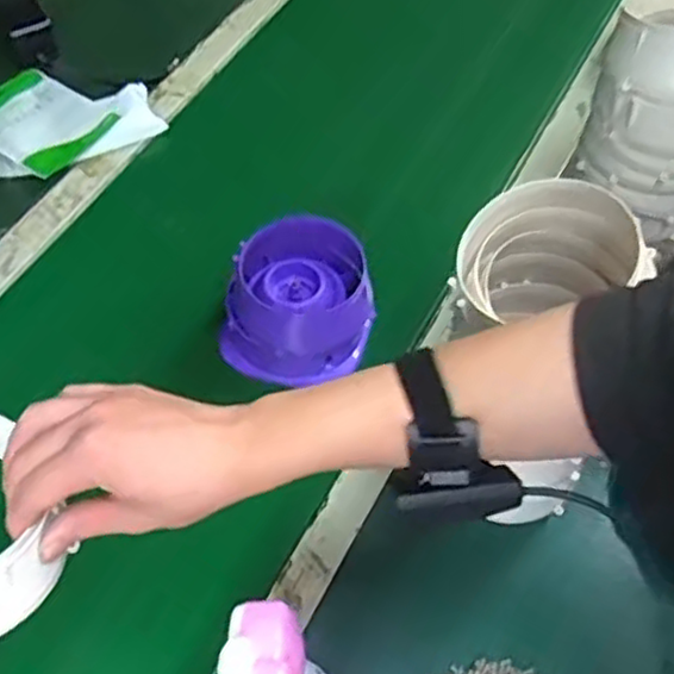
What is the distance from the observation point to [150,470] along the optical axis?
40.5 centimetres

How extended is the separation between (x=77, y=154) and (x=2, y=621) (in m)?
0.625

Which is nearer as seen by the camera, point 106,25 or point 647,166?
point 647,166

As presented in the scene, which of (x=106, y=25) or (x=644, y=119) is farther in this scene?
(x=106, y=25)

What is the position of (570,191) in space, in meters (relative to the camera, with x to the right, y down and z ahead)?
(0.151, -0.094, 0.542)

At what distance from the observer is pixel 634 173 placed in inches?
28.18

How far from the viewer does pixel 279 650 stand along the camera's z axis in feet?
1.379

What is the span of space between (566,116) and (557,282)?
415 millimetres

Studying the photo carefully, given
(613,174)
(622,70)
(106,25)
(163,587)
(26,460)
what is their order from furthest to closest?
(106,25) → (163,587) → (613,174) → (622,70) → (26,460)

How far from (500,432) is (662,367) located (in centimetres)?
8.3

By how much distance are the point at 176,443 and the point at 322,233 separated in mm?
412

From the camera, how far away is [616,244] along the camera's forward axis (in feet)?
1.885

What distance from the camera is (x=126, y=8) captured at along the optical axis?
3.562ft

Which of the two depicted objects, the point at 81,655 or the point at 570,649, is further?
the point at 81,655

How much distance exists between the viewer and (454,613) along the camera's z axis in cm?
72.2

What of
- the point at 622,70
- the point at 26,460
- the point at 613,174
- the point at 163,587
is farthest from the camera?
the point at 163,587

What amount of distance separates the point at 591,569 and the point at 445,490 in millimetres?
308

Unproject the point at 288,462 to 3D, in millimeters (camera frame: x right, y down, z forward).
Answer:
(-24, 62, 416)

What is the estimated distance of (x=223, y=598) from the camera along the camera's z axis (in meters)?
0.808

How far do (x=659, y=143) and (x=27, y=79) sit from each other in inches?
28.23

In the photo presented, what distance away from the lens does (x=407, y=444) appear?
0.416 metres

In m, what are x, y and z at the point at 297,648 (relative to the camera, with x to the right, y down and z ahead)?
(-0.020, 0.159, 0.427)

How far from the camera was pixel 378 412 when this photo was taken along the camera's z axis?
41.4 centimetres
